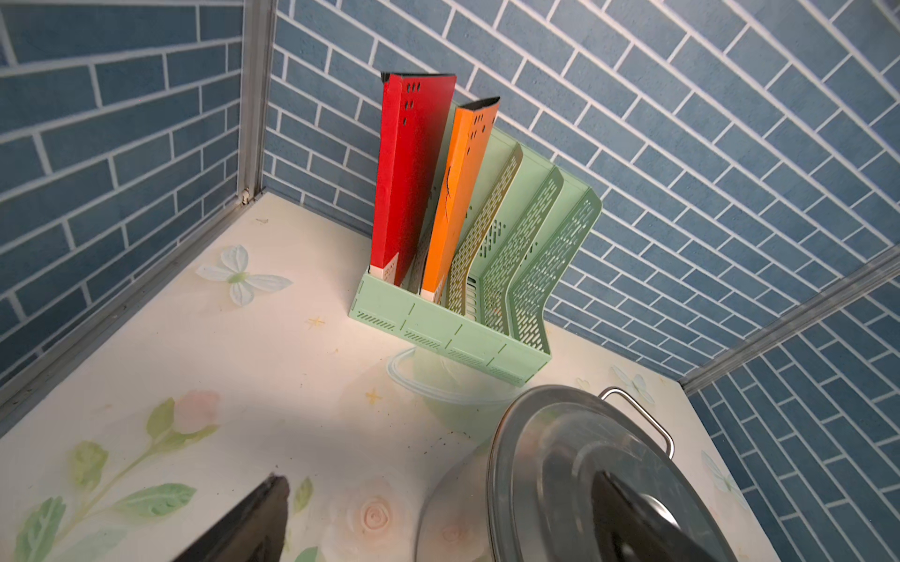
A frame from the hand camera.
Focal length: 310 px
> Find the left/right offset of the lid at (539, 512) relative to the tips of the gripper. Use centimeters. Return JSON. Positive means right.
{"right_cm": 7.1}
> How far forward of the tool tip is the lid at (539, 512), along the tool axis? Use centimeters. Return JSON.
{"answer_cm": 7.5}
